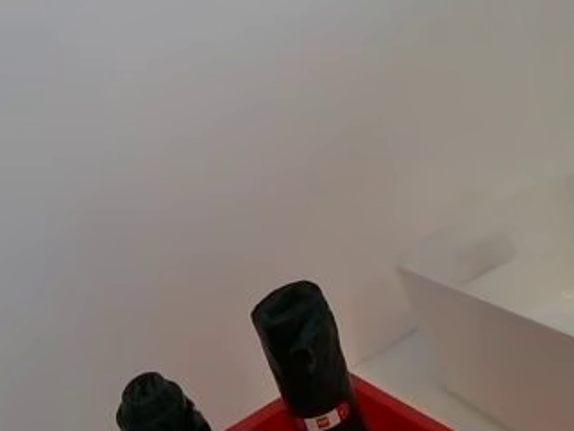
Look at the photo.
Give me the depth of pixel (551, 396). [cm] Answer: Approximately 42.2 cm.
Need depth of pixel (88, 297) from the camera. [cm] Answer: About 50.3 cm.
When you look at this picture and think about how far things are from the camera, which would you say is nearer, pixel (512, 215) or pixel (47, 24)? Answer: Pixel (47, 24), it seems.
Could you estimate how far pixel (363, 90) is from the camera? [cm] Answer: I'd say 59.2 cm.
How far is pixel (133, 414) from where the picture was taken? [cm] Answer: It's 35.2 cm away.
